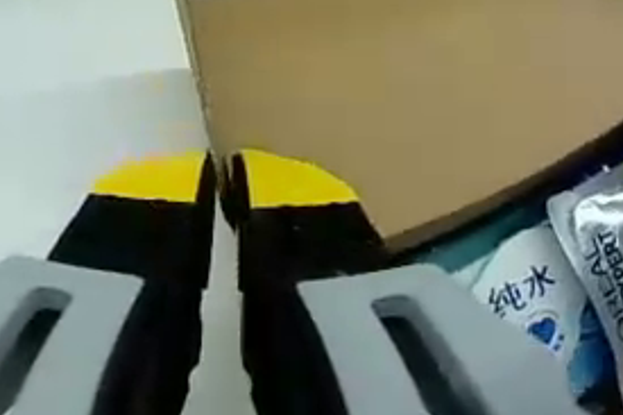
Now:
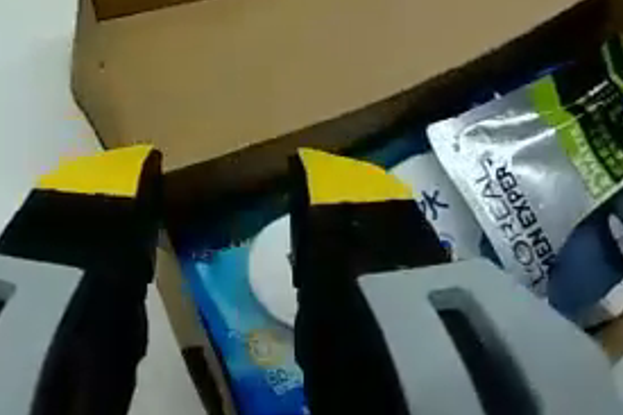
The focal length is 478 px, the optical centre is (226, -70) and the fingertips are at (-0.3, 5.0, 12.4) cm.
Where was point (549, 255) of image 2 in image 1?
out of view
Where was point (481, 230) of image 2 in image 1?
[588, 304]
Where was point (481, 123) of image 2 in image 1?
[593, 198]
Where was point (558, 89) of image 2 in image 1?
out of view
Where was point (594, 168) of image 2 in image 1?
out of view
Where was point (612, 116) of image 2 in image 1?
out of view
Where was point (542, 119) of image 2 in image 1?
out of view
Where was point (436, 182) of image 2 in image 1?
[545, 257]
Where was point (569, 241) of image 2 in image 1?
out of view
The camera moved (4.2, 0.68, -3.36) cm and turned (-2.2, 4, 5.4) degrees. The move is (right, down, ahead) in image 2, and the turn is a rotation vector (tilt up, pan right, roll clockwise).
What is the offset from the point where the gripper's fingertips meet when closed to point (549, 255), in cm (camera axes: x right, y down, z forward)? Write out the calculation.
Same point in image 1: out of view, so can't triangulate
Estimated depth ≈ 12.8 cm
Right of the camera ≈ 13.3 cm
Down from the camera ≈ 13.3 cm
From the fingertips = (right, down, depth) − fingertips = (13.3, 13.3, 12.8) − (-0.3, 5.0, 12.4) = (13.6, 8.3, 0.4) cm
Between the fingers? no
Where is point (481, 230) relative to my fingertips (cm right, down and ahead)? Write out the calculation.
Same point in image 1: (588, 304)
Lens distortion: too large to triangulate
Estimated depth ≈ 15.8 cm
Right of the camera ≈ 11.3 cm
Down from the camera ≈ 13.2 cm
From the fingertips = (right, down, depth) − fingertips = (11.3, 13.2, 15.8) − (-0.3, 5.0, 12.4) = (11.6, 8.2, 3.4) cm
Between the fingers? no
